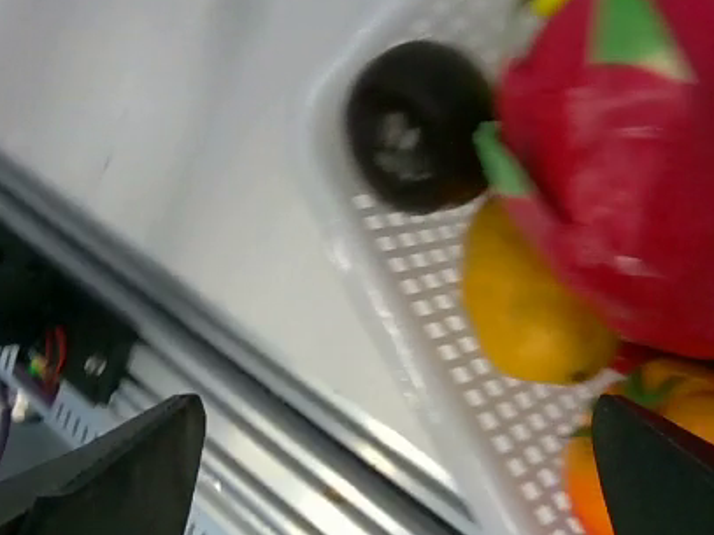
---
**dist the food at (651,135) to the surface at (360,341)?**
That's roughly 24.8 centimeters.

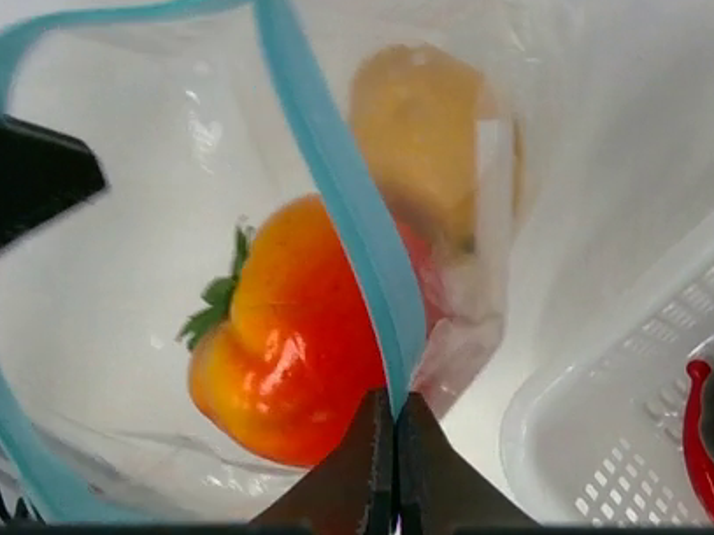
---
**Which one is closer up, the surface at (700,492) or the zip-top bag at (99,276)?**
The surface at (700,492) is closer to the camera.

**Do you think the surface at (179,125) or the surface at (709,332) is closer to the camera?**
The nearer one is the surface at (709,332).

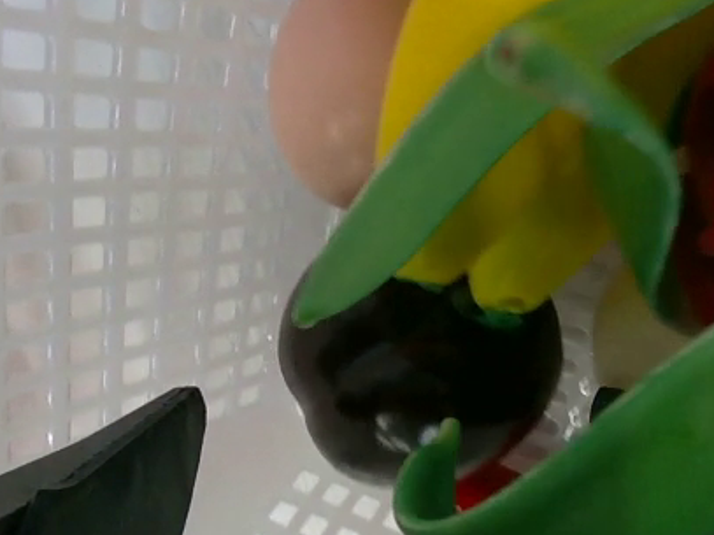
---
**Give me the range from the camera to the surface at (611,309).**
About 13.9 centimeters.

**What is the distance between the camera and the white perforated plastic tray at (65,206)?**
The white perforated plastic tray at (65,206) sits about 14.5 centimeters away.

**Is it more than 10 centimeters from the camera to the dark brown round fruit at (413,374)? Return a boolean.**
true

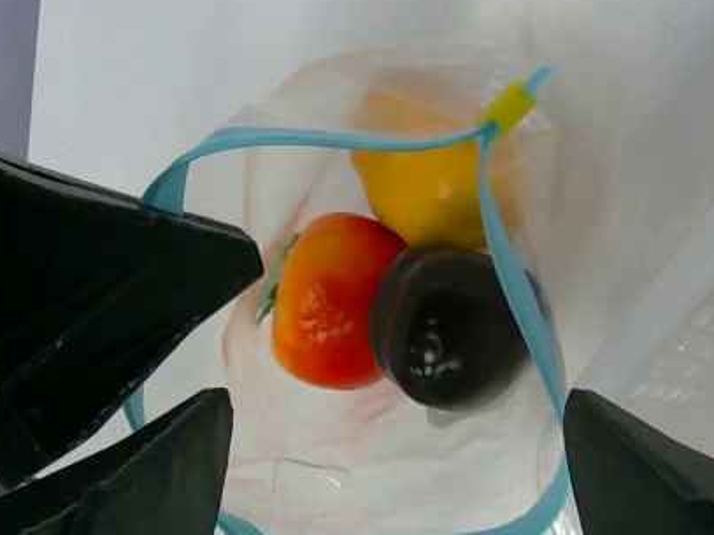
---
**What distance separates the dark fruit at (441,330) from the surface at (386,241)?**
Close to 6.3 centimeters.

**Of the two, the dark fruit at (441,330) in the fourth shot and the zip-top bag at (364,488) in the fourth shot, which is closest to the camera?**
The dark fruit sits closer.

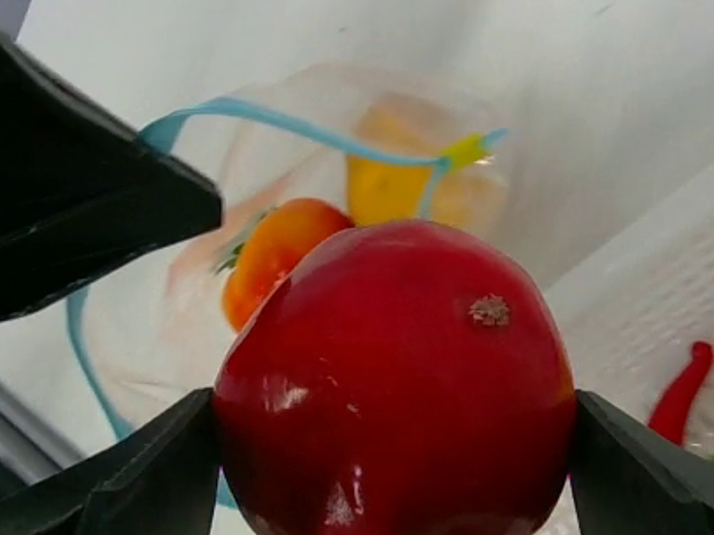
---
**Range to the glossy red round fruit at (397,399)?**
Depth: 11.1 centimeters.

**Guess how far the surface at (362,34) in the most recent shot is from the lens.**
43.4 centimeters, roughly.

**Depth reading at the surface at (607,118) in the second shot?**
Estimated at 35.7 centimeters.

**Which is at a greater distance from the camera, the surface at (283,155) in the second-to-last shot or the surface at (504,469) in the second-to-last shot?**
I'd go with the surface at (283,155) in the second-to-last shot.

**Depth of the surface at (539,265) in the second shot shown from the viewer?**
Roughly 37.3 centimeters from the viewpoint.

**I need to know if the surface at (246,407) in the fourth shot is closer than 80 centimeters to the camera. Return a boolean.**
true

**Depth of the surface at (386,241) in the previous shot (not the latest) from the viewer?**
Looks like 27.3 centimeters.

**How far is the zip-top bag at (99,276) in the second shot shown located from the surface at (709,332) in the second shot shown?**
I'd say 40.7 centimeters.

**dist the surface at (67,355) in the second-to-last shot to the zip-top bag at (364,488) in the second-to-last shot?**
Straight line: 26.1 centimeters.

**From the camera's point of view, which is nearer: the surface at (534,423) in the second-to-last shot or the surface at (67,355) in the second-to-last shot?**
the surface at (67,355) in the second-to-last shot

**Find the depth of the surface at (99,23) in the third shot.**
Looks like 13.9 centimeters.

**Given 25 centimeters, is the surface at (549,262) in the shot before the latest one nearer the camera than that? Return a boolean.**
false

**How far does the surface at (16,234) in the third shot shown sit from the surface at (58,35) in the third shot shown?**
Roughly 3.8 centimeters.

